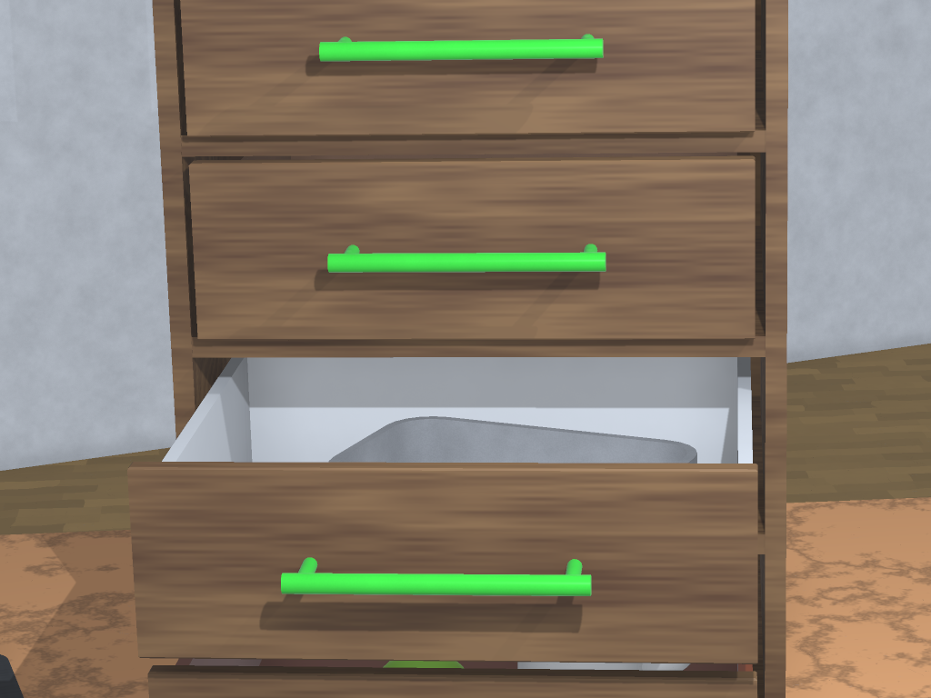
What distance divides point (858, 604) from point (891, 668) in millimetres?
121

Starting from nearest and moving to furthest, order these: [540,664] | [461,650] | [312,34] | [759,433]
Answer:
1. [461,650]
2. [312,34]
3. [540,664]
4. [759,433]

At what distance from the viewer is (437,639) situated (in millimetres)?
1466

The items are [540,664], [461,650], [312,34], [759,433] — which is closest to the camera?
[461,650]

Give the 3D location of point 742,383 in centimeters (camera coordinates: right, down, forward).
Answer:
(16.6, 2.0, 166.1)

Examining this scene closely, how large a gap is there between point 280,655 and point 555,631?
14.8 cm

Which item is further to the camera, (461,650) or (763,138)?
(763,138)

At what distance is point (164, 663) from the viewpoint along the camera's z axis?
73.04 inches

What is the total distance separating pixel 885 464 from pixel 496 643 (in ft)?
11.66

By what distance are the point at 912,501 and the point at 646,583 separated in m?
0.75

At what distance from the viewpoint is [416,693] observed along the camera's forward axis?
1496 millimetres

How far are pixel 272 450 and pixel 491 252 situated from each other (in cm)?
24.1

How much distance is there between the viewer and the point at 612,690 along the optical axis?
4.873 ft

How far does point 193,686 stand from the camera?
1.51 m

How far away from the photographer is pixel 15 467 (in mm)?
5053

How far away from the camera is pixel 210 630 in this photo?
147.7cm

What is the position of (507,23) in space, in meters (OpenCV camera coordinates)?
(0.024, -0.187, 1.584)

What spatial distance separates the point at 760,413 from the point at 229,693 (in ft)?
1.78

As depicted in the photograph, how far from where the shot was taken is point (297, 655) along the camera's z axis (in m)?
1.48

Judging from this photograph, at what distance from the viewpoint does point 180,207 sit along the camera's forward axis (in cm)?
164.2

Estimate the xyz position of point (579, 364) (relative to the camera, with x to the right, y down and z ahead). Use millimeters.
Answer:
(72, 10, 1741)

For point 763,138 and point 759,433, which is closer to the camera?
point 763,138
